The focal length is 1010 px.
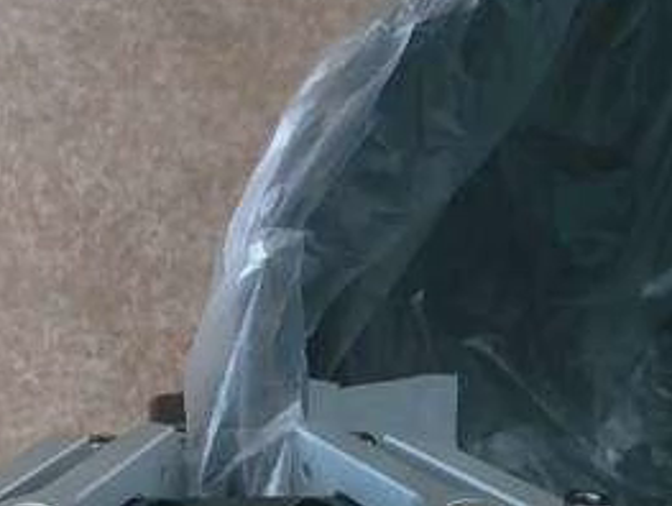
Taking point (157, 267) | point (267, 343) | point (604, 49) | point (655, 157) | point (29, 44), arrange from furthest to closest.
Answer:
1. point (29, 44)
2. point (157, 267)
3. point (655, 157)
4. point (604, 49)
5. point (267, 343)

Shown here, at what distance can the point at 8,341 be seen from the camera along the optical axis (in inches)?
17.87

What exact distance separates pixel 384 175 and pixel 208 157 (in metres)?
0.34

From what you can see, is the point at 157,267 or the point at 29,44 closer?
the point at 157,267

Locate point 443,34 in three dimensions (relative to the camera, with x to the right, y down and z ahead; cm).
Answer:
(1.8, -3.8, 17.9)

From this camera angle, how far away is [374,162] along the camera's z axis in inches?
7.38

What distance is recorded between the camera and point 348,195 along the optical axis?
187mm

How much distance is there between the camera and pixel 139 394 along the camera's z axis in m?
0.46

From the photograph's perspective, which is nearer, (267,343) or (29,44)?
(267,343)

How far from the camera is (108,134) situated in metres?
0.52

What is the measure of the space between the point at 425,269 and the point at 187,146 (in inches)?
12.70

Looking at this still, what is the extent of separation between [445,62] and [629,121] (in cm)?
6.2

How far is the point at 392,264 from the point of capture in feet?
0.70

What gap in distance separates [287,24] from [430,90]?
0.41m

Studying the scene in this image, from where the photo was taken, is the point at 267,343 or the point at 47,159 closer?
the point at 267,343

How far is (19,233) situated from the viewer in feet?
1.57

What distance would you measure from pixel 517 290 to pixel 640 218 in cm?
3.2

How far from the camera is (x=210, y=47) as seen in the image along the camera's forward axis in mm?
562

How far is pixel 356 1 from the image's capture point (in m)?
0.61

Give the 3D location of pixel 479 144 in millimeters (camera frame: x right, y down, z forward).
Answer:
(28, -22, 208)

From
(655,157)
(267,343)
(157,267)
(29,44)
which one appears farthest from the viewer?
(29,44)

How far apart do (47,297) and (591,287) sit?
291 mm

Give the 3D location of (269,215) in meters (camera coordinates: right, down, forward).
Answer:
(-0.011, -0.006, 0.160)
